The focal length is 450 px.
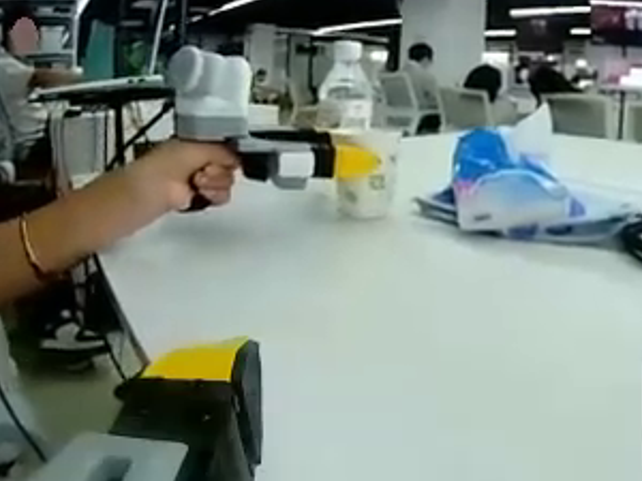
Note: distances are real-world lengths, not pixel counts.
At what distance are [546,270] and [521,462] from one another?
20.3cm

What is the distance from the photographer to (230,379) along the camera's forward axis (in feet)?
0.337

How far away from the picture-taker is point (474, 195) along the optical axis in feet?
1.245

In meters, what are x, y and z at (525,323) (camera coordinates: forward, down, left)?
(0.252, 0.054, -0.118)

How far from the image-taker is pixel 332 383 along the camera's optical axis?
0.718 feet

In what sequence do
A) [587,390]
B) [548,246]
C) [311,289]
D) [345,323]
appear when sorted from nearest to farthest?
[587,390] → [345,323] → [311,289] → [548,246]

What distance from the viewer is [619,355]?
20.3 cm

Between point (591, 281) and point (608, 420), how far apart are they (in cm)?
15.9

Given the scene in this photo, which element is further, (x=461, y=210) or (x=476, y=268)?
(x=461, y=210)

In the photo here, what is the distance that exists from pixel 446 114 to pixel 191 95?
2888mm

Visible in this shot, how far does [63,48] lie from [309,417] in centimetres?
520.8

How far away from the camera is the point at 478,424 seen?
0.179 meters

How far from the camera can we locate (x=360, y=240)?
1.337 feet

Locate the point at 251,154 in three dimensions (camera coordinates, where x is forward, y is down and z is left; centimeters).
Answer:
(38.5, -7.1, 6.1)

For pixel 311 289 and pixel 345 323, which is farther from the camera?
pixel 311 289

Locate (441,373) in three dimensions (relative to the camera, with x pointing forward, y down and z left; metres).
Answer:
(0.219, 0.068, -0.057)

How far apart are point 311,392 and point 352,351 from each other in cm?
4.0

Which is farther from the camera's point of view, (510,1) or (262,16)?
(262,16)

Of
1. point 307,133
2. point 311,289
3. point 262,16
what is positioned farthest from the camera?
point 262,16

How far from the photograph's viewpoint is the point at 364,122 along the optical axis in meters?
0.504

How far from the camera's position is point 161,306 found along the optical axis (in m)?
0.293

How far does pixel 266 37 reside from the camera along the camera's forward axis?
507.8 centimetres

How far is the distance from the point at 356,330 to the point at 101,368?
158.8 centimetres
